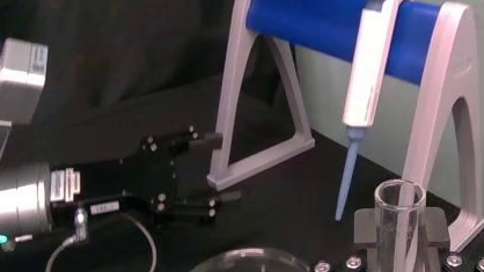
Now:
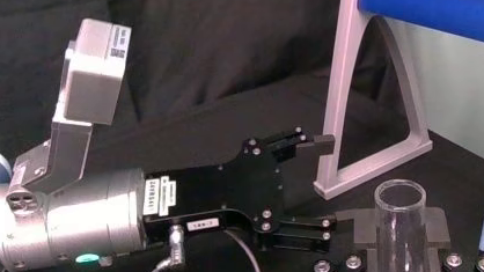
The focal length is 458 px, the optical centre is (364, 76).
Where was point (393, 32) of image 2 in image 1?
[277, 47]
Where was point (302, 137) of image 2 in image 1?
[195, 135]
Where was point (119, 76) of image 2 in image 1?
[40, 85]
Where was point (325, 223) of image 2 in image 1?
[212, 203]
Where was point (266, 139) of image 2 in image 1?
[163, 137]
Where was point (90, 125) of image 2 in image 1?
[10, 125]
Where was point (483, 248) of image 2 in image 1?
[337, 219]
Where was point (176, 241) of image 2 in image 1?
[80, 221]
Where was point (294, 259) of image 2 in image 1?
[186, 241]
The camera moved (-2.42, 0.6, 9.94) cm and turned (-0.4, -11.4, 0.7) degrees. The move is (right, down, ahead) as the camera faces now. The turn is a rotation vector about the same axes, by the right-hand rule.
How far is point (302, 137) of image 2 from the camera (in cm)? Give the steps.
Same point in image 1: (195, 135)
Lens distortion: small
With the camera's turn undone = (195, 135) rotated by (0.4, 11.4, -0.7) degrees = (293, 130)
Disparity in x = 293 - 302 = -9 px, too small to triangulate
Depth ≈ 39.2 cm
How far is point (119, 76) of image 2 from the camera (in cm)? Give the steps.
Same point in image 1: (40, 85)
Lens distortion: small
With the camera's turn undone = (40, 85) rotated by (0.4, 11.4, -0.7) degrees = (161, 84)
Disparity in x = 161 - 119 = 42 px
Pixels from centre = 161 - 364 = -203 px
Depth = (focal length * move right - pixels from centre * move ahead) / disparity = (458 * (-2.42) - (-203) * 9.94) / 42 = (-1108.36 - (-2017.82)) / 42 = 909.46 / 42 = 21.7 cm
